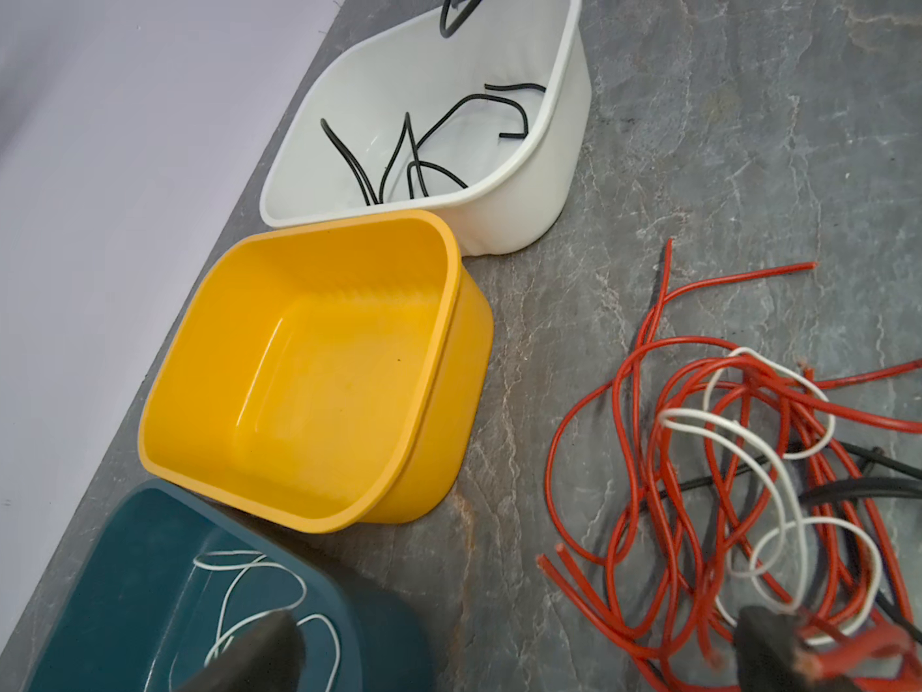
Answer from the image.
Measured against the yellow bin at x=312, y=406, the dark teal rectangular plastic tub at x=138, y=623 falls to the left in the image.
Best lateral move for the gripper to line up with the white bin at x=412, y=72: left.
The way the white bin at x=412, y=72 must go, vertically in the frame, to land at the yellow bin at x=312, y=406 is down.
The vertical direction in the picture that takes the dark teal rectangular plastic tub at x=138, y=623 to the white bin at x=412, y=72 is up.
